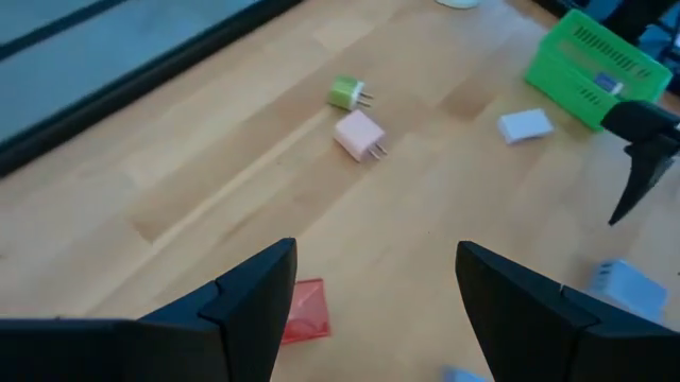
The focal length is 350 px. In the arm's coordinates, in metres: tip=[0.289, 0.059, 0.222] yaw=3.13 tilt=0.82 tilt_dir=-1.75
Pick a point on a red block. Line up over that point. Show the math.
Red block: pixel (308, 325)
Where the gripper would land: (316, 319)
Offset right in the picture ≈ -0.005 m
Offset up in the picture ≈ -0.005 m
Picture right, in the arm's axes = (cos(yaw), sin(yaw)) = (cos(3.13), sin(3.13)) = (-1.000, 0.012)
Picture up, in the arm's axes = (-sin(yaw), cos(yaw)) = (-0.012, -1.000)
Move = offset right · picture right + offset up · picture up = -0.005 · (-1.000, 0.012) + (-0.005) · (-0.012, -1.000) = (0.005, 0.005) m
Target = tip + move = (0.289, 0.059) + (0.005, 0.005) = (0.294, 0.064) m
Length of the move = √(0.005² + 0.005²) = 0.007 m
Lined up before moving (within 0.02 m)? 0.007 < 0.02, so yes
